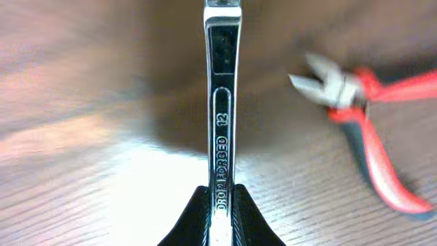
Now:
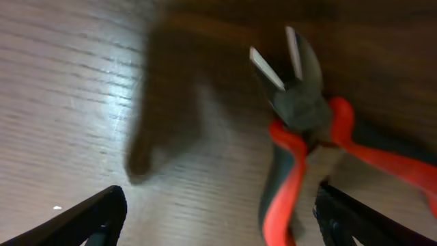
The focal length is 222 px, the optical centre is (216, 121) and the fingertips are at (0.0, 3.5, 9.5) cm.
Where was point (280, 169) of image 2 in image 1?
[355, 138]
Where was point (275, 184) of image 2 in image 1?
[359, 151]
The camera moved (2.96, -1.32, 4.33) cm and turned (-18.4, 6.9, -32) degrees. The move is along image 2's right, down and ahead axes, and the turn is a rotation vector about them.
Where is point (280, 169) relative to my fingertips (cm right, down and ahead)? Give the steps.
In image 1: (355, 138)
Lens distortion: small
Without the rotation = (355, 138) rotated by (18.4, -6.9, 32) degrees = (310, 130)
Parallax in y = 130 - 169 = -39 px
Pixels from centre = 130 - 121 = 9 px
Depth = (focal length · move down - pixels from centre · move ahead) / parallax = (222 · (-1.32) - 9 · 4.33) / (-39) = (-293.04 - 38.97) / (-39) = -332.01 / (-39) = 8.5 cm
Right of the camera = (x - centre x) · depth / focal length = (280 - 216) · 8.5 / 222 = 2.5 cm
Down from the camera = (y - centre y) · depth / focal length = (169 - 121) · 8.5 / 222 = 1.8 cm
Offset = (right, down, depth) - fingertips = (2.5, 1.8, 8.5) - (0.0, 3.5, 9.5) = (2.5, -1.7, -1.0) cm
Is that point where the fingertips would close? no
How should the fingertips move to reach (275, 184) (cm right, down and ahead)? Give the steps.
In image 1: (359, 151)
Lens distortion: small
Without the rotation = (359, 151) rotated by (18.4, -6.9, 32) degrees = (305, 141)
Parallax in y = 141 - 184 = -43 px
Pixels from centre = 141 - 121 = 20 px
Depth = (focal length · move down - pixels from centre · move ahead) / parallax = (222 · (-1.32) - 20 · 4.33) / (-43) = (-293.04 - 86.6) / (-43) = -379.64 / (-43) = 8.8 cm
Right of the camera = (x - centre x) · depth / focal length = (275 - 216) · 8.8 / 222 = 2.3 cm
Down from the camera = (y - centre y) · depth / focal length = (184 - 121) · 8.8 / 222 = 2.5 cm
Offset = (right, down, depth) - fingertips = (2.3, 2.5, 8.8) - (0.0, 3.5, 9.5) = (2.3, -1.0, -0.7) cm
Is that point where the fingertips would close? maybe
